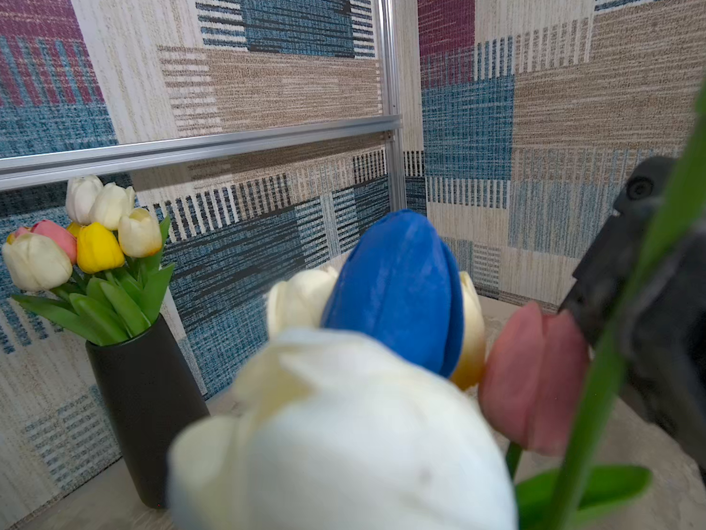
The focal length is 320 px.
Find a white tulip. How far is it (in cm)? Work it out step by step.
Location: (115, 199)
Endpoints: (105, 227), (120, 187)
Apparent size = sqrt((120 - 105)^2 + (227 - 187)^2) = 43 px
Actual size ≈ 3.8 cm
Depth = focal length * actual size / apparent size = 320 * 3.8 / 43 = 28.3 cm
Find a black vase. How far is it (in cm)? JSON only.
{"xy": [144, 379], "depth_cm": 34.0}
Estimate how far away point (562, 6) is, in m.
0.534
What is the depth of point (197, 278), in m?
0.533
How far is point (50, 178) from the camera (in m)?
0.343
